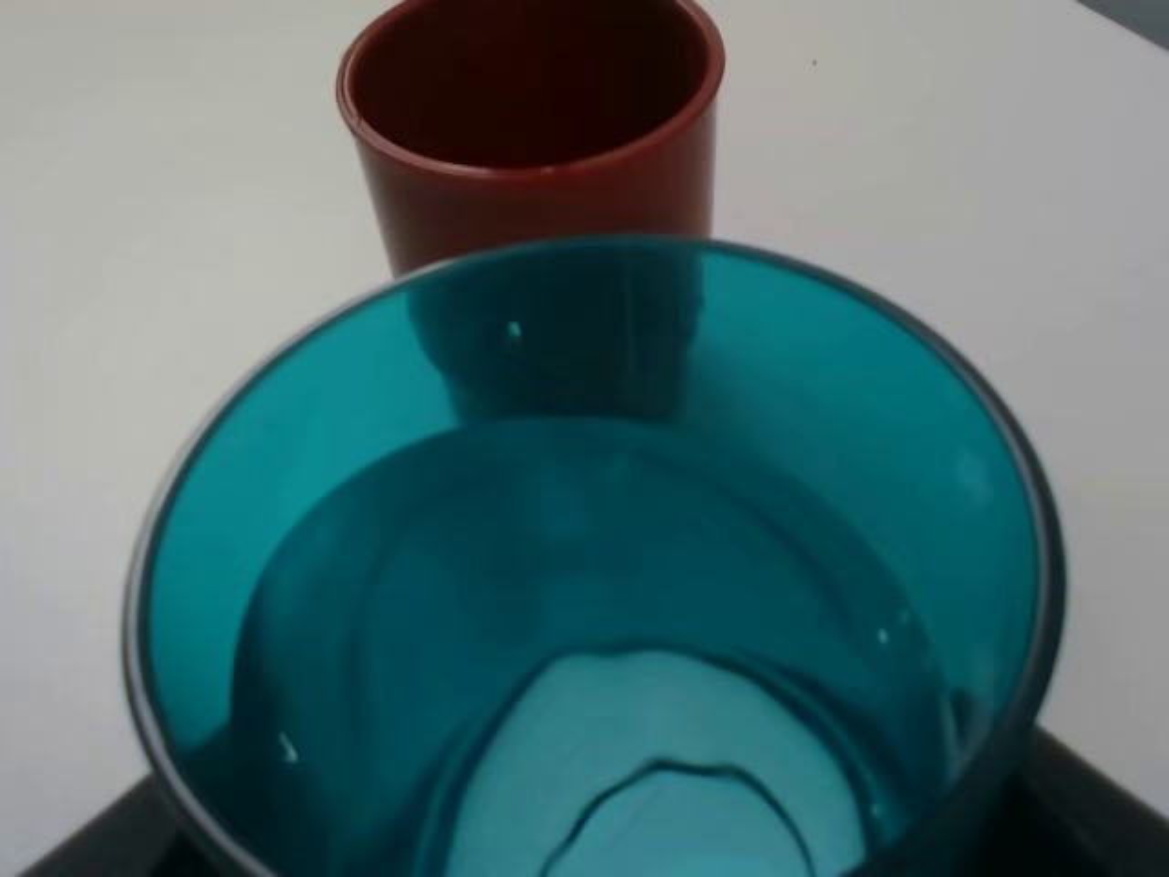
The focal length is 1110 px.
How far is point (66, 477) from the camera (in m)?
0.30
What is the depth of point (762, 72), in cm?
38.3
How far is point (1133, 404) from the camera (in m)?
0.29
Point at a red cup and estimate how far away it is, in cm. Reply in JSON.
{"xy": [508, 119], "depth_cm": 29.4}
